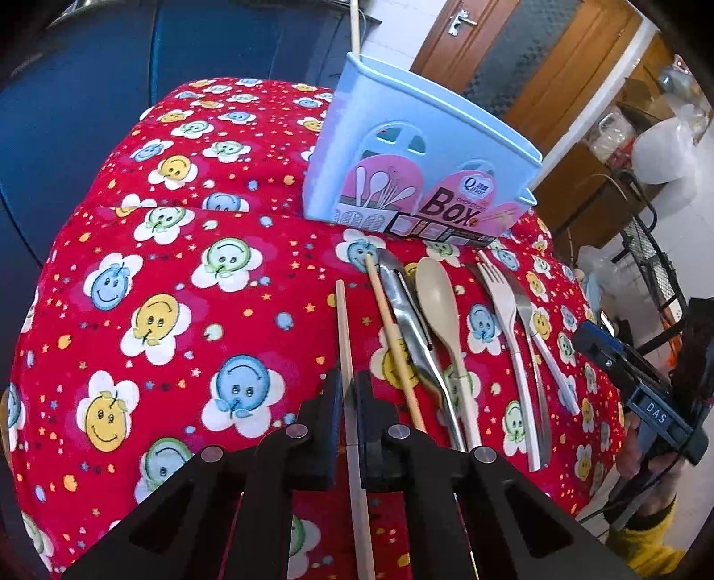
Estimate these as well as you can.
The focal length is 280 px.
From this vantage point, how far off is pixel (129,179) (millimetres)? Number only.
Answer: 146
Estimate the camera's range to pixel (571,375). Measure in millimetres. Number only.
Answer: 194
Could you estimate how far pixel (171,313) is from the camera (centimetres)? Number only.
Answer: 11.7
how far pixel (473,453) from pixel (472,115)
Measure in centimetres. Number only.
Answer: 23.0
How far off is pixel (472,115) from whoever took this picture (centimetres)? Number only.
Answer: 16.8
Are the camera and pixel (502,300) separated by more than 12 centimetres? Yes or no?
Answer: yes
